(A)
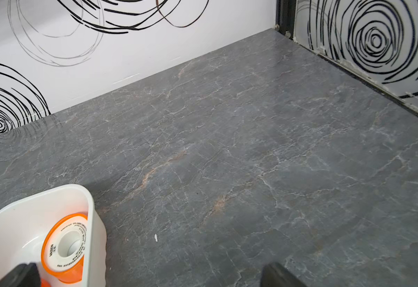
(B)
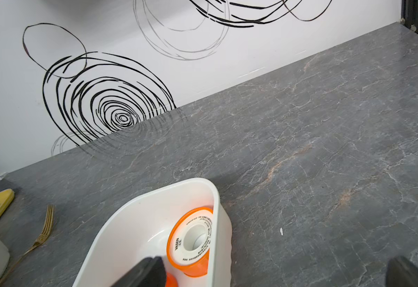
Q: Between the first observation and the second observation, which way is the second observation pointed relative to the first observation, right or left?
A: left
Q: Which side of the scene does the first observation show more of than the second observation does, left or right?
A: right
